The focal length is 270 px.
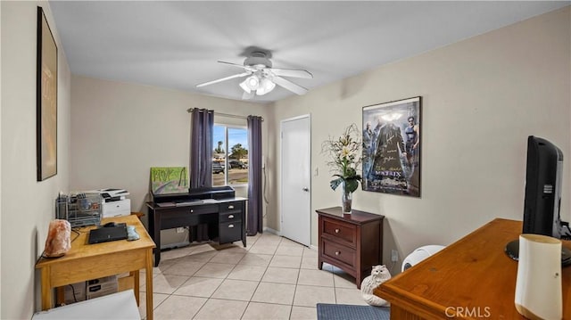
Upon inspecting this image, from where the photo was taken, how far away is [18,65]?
1157mm

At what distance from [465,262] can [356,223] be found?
180cm

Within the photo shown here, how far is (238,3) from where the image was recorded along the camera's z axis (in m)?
1.80

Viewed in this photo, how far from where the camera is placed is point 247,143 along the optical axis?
4754 mm

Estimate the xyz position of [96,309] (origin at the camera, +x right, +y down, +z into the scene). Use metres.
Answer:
(-1.04, 0.83, 1.49)

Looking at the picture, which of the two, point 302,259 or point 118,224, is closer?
point 118,224

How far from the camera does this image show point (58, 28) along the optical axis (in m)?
2.16

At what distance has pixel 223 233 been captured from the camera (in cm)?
392

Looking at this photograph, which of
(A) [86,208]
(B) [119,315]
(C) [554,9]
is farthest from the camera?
(A) [86,208]

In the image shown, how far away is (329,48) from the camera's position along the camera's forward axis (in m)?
2.54

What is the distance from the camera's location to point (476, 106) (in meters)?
2.31

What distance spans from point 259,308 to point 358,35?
8.39 ft

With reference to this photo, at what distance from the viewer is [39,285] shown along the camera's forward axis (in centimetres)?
160

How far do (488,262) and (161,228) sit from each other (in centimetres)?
348

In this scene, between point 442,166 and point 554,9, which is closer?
point 554,9

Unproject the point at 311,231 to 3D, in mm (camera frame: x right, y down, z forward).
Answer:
(396, 1073, 4051)

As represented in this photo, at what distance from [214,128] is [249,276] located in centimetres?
244

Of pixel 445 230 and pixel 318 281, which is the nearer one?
pixel 445 230

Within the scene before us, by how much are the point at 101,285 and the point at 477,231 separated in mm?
2588

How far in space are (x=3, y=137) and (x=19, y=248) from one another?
54 cm

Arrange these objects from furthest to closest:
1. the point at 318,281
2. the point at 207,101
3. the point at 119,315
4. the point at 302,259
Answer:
the point at 207,101, the point at 302,259, the point at 318,281, the point at 119,315

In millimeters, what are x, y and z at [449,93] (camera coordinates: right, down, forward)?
(1509, -617, 2482)

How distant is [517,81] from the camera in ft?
6.88
